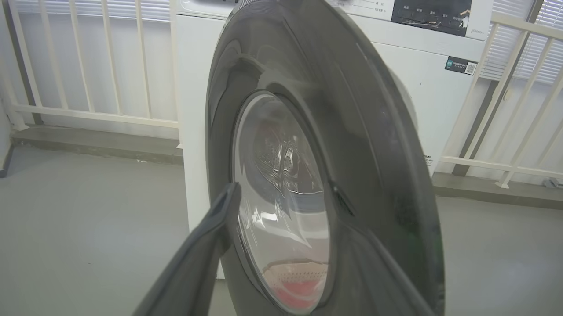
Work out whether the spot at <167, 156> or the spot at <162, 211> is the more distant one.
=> The spot at <167, 156>
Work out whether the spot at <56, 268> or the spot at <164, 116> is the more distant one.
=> The spot at <164, 116>
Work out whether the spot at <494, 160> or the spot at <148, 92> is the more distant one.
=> The spot at <494, 160>
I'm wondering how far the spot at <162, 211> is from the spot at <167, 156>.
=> Approximately 43.3 centimetres
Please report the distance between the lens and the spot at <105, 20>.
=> Approximately 100.4 centimetres
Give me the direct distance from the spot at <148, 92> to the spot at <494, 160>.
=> Approximately 228.8 centimetres
